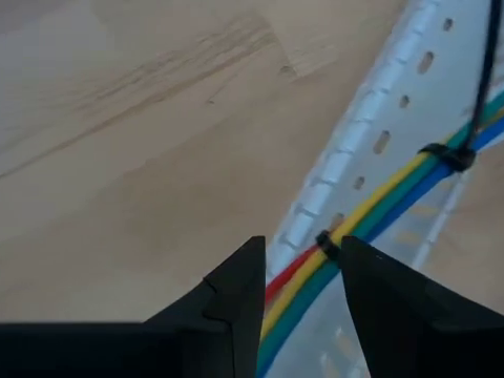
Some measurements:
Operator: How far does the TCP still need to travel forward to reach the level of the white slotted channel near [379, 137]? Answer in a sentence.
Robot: The gripper's remaining advance to be level with the white slotted channel near [379, 137] is 7.9 cm.
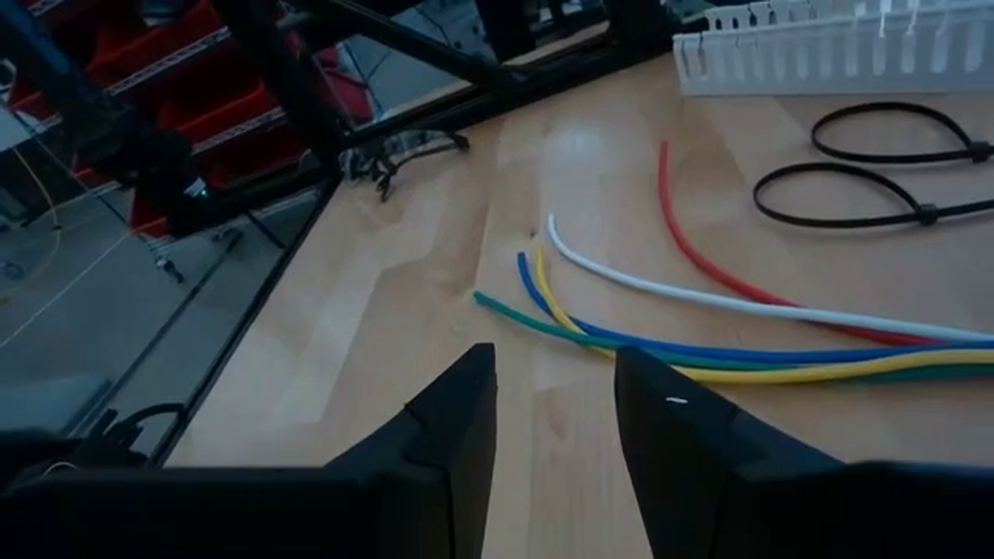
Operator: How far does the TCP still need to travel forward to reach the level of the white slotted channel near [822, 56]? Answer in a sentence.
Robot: The gripper's remaining advance to be level with the white slotted channel near [822, 56] is 24.9 cm.
